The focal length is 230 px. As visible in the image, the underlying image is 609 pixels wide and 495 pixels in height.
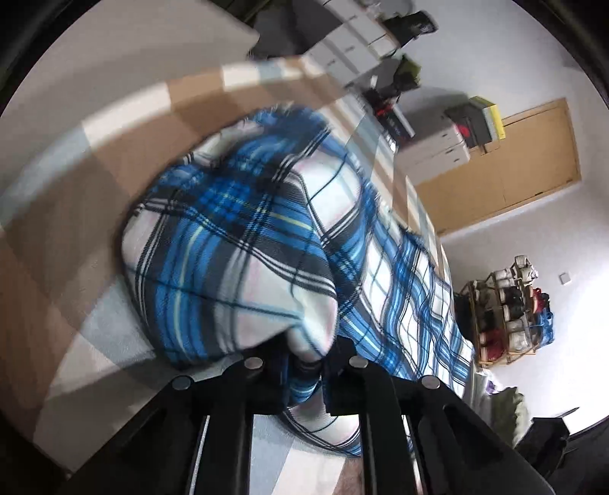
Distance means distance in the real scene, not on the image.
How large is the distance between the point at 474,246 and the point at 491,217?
357 millimetres

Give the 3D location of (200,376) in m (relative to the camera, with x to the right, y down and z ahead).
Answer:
(-0.050, 0.055, 0.095)

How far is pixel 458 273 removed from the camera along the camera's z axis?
178.1 centimetres

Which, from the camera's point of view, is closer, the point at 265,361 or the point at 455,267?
the point at 265,361

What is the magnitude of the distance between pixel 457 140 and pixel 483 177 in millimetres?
784

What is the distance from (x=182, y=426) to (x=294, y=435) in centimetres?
10.1

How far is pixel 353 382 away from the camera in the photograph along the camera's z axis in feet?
0.25

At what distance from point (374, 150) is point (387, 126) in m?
0.86

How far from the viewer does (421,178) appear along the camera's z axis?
4.409 ft

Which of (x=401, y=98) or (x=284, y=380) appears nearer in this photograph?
(x=284, y=380)

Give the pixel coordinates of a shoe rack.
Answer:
(510, 308)

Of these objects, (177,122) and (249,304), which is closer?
(249,304)

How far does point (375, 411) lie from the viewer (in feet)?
0.18

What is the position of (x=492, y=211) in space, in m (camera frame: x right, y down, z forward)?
(1.793, -0.470, 1.694)

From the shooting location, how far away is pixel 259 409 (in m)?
0.07

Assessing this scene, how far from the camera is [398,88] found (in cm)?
117.1

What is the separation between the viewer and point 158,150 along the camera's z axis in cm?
11.2

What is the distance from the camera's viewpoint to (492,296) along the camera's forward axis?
1.25m
